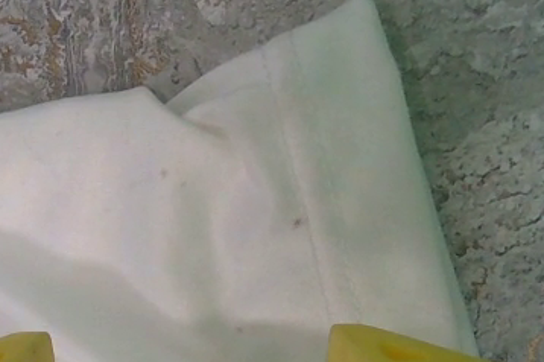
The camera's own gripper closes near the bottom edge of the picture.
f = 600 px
- forward gap from fingertips along the gripper's axis to the white cloth at 187,241: 48 mm
